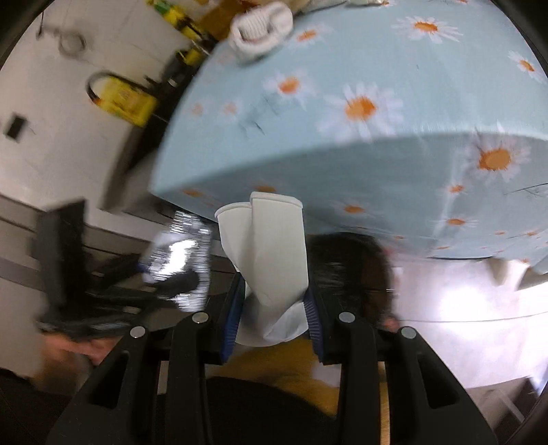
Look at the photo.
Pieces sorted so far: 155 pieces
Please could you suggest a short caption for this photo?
A gripper at work beside a daisy-covered table.

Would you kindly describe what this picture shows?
A black gripper holds a crumpled white item beside a table with a flowery cloth, while another dark gripper-like device at the left is next to a shiny crumpled item.

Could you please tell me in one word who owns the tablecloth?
Unknown

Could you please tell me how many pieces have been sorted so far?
155 pieces

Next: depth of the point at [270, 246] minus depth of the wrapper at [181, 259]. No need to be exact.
-66 millimetres.

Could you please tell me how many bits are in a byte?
Eight bits

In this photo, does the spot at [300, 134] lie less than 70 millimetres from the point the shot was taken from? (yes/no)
No.

